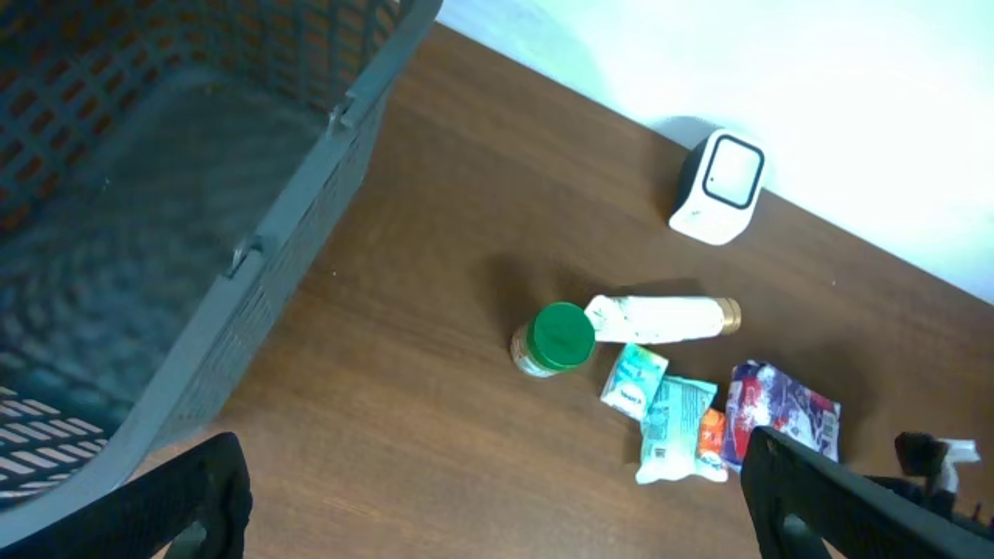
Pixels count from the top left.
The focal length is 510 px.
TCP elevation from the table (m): 0.448
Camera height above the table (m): 0.545
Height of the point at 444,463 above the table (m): 0.000
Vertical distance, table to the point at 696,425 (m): 0.034
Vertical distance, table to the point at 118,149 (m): 0.034
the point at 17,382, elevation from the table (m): 0.035
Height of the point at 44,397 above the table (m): 0.035
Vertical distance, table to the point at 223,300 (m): 0.256
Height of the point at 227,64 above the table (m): 0.047
